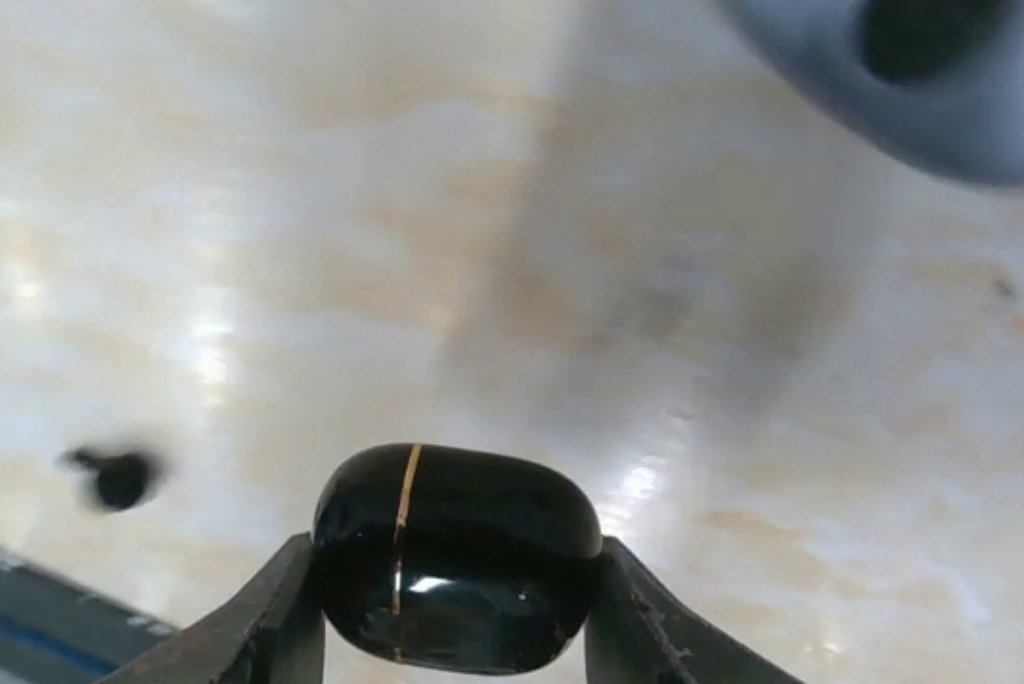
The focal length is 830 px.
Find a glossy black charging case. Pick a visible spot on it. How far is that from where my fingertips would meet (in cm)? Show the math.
Where the fingertips would meet: at (464, 553), depth ≈ 14.9 cm
Glossy black charging case: at (456, 554), depth ≈ 11.4 cm
Forward = object depth − fingertip depth = 11.4 − 14.9 = -3.5 cm
Right of the fingertips ≈ 0.0 cm
Down from the fingertips ≈ -0.5 cm
Total distance = √(forward² + right² + down²) = √((-3.5)² + 0.0² + (-0.5)²) = 3.5 cm
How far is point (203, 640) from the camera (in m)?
0.096
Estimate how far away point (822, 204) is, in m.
0.124
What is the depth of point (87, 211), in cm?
17.4
